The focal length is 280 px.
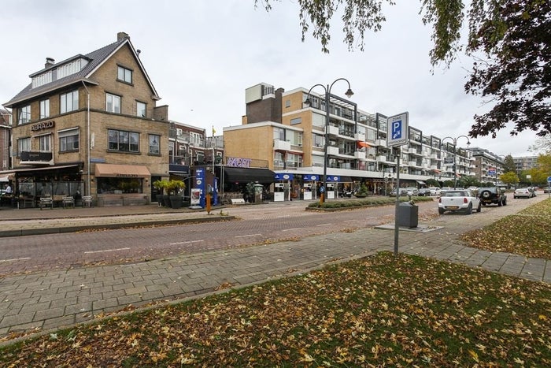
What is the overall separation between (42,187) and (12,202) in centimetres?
276

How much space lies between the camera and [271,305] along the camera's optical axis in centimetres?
376

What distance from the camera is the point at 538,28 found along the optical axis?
7824 millimetres

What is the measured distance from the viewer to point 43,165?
26.2 m

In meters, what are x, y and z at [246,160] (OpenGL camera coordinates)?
(-3.36, 2.76, -32.66)

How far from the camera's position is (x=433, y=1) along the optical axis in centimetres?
552

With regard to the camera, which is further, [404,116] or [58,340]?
[404,116]

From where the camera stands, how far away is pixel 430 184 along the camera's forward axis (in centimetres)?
7456

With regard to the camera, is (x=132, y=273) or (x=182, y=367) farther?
(x=132, y=273)

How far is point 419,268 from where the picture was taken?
5605 mm

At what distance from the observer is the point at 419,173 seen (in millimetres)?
76125

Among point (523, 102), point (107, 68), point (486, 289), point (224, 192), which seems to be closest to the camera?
point (486, 289)

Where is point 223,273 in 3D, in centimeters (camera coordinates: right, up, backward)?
(-99, -170, -534)

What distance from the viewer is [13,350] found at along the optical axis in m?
2.74

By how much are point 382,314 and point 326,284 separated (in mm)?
1141

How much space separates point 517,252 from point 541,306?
415 centimetres

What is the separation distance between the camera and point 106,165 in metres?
23.7

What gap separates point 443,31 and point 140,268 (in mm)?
7885

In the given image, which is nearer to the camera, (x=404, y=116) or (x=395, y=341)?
(x=395, y=341)

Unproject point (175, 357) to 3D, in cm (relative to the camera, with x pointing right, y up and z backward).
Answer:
(-96, -166, -267)

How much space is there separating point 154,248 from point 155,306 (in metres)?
4.84

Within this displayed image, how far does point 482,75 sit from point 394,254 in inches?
296

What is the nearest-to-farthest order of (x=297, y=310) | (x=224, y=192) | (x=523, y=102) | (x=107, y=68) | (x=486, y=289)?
(x=297, y=310) < (x=486, y=289) < (x=523, y=102) < (x=107, y=68) < (x=224, y=192)
